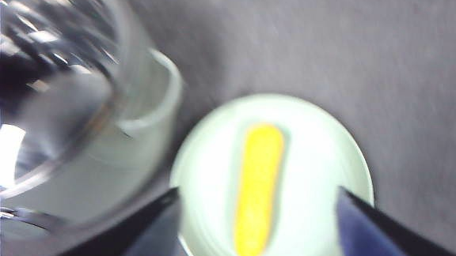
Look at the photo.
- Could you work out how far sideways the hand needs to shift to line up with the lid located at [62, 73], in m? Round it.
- The sideways correction needed to align the end effector with the lid located at [62, 73] is 0.22 m left.
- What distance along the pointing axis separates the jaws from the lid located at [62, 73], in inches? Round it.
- Looking down the gripper's axis, the fingertips are behind the lid located at [62, 73] by 11 in.
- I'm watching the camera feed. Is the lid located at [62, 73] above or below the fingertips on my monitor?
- In the picture, the lid located at [62, 73] is above the fingertips.
